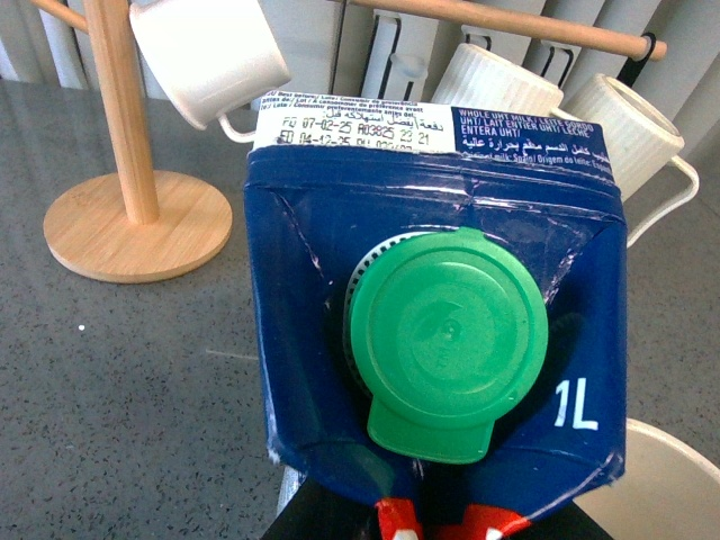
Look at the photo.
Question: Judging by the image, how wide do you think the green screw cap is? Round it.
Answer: The width across the green screw cap works out to 3 cm.

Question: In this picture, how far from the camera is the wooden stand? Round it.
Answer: From the viewpoint of this photo, the wooden stand is 30 cm away.

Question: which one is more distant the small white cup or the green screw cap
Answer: Between the small white cup and the green screw cap, the object deeper in the scene is the small white cup.

